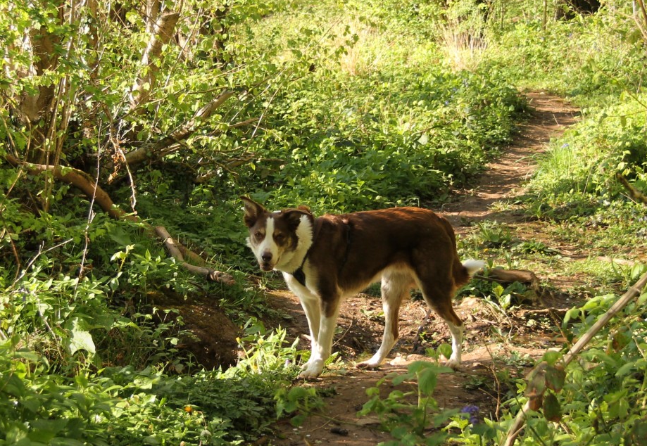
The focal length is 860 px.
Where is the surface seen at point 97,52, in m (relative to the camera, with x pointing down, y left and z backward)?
(-1.47, 1.95, -7.31)

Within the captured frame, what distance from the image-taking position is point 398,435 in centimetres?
336

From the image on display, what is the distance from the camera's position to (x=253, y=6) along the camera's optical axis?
8252 millimetres

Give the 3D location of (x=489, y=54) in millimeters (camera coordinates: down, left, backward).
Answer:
(-3765, -3704, -19246)

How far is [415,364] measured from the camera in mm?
3224

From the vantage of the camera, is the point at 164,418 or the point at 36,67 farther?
the point at 36,67

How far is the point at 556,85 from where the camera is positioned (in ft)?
63.9

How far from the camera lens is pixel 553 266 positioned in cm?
878

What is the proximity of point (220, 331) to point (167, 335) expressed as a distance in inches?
18.7

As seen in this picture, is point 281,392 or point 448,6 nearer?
point 281,392

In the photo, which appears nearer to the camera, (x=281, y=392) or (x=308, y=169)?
(x=281, y=392)

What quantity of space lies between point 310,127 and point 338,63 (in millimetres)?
2401

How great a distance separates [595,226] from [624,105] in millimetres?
4126

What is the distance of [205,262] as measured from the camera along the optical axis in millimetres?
8130

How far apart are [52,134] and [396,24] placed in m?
17.2

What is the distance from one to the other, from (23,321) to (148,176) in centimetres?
416

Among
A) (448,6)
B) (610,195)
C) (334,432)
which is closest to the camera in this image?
(334,432)

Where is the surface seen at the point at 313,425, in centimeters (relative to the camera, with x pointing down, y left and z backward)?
(130, 6, -556)

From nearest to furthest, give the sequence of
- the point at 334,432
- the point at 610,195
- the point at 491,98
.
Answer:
the point at 334,432
the point at 610,195
the point at 491,98

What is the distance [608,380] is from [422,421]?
6.46 feet

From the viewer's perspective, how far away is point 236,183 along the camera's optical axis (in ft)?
34.7

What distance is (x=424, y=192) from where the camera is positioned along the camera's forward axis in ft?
37.4

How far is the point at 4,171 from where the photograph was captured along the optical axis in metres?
5.53
